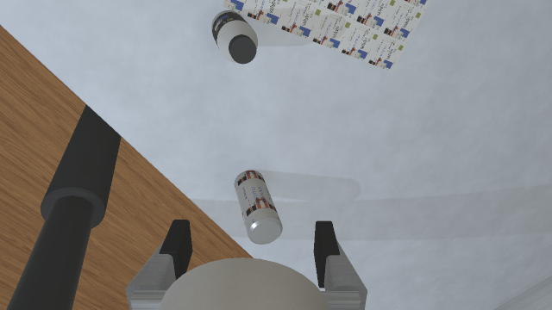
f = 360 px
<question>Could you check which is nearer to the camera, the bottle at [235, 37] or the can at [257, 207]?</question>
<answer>The bottle</answer>
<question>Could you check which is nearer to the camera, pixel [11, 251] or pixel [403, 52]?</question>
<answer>Pixel [403, 52]</answer>
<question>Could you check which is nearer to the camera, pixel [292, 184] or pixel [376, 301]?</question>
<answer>Pixel [292, 184]</answer>
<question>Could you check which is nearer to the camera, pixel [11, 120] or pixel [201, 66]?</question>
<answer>Pixel [201, 66]</answer>
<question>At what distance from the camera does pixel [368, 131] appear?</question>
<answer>Roughly 650mm</answer>
